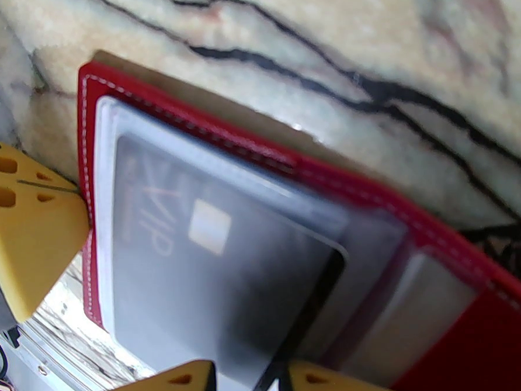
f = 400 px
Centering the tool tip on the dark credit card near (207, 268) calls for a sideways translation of 0.012 m to the left.
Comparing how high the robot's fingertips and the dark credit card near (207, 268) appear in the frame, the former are lower.
